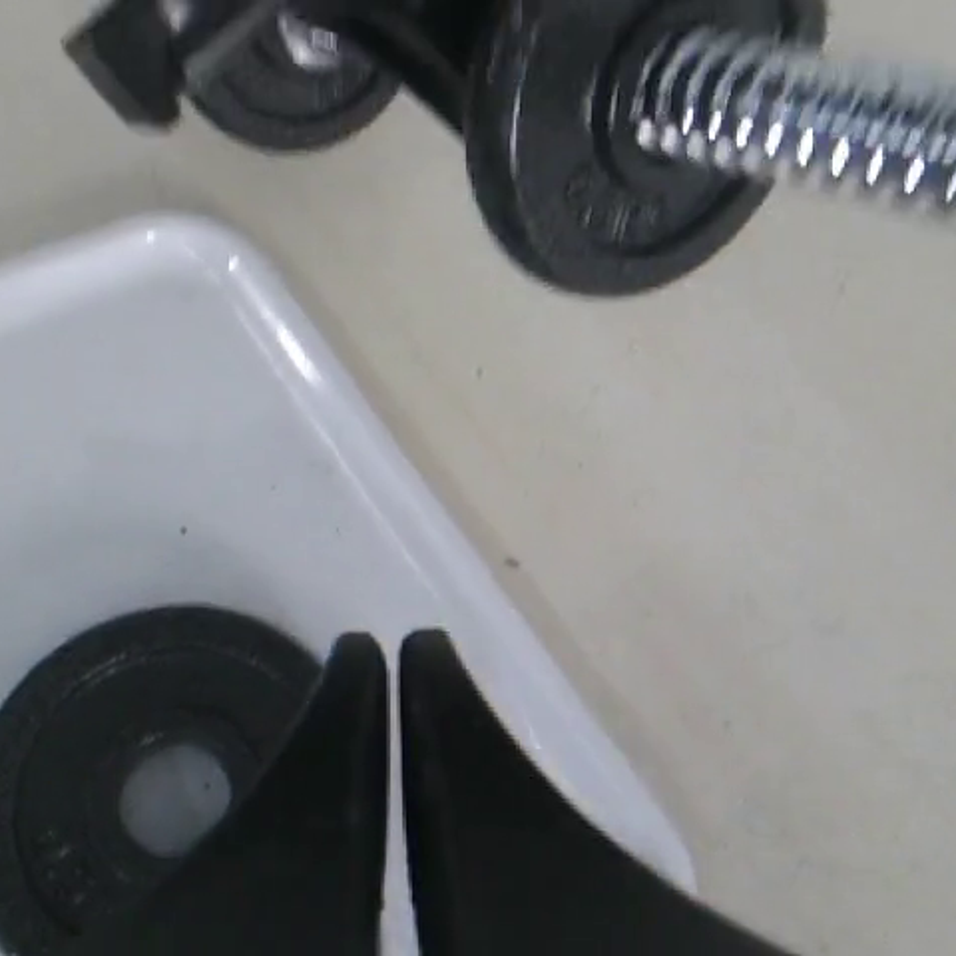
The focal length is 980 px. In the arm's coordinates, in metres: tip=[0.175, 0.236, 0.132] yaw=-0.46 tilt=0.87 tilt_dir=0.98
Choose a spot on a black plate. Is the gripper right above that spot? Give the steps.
Black plate: at (46, 799)
Where the gripper would land: (308, 844)
Gap right in the picture ≈ -0.060 m
Gap up in the picture ≈ 0.007 m
Picture right, in the arm's axes = (cos(yaw), sin(yaw)) = (cos(-0.46), sin(-0.46)) = (0.896, -0.444)
Picture up, in the arm's axes = (-sin(yaw), cos(yaw)) = (0.444, 0.896)
Move = gap right × picture right + gap up × picture up = -0.060 × (0.896, -0.444) + 0.007 × (0.444, 0.896) = (-0.051, 0.033) m
Target = tip + move = (0.175, 0.236) + (-0.051, 0.033) = (0.124, 0.269) m
Length of the move = √((-0.051)² + 0.033²) = 0.061 m
Lined up (within 0.02 m)? 0.061 ≥ 0.02, so no
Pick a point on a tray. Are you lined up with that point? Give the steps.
Tray: at (6, 441)
Where the gripper would land: (308, 844)
Gap right in the picture ≈ -0.090 m
Gap up in the picture ≈ 0.104 m
Picture right, in the arm's axes = (cos(yaw), sin(yaw)) = (cos(-0.46), sin(-0.46)) = (0.896, -0.444)
Picture up, in the arm's axes = (-sin(yaw), cos(yaw)) = (0.444, 0.896)
Move = gap right × picture right + gap up × picture up = -0.090 × (0.896, -0.444) + 0.104 × (0.444, 0.896) = (-0.034, 0.133) m
Target = tip + move = (0.175, 0.236) + (-0.034, 0.133) = (0.141, 0.369) m
Length of the move = √((-0.034)² + 0.133²) = 0.137 m
Lined up (within 0.02 m)? 0.137 ≥ 0.02, so no
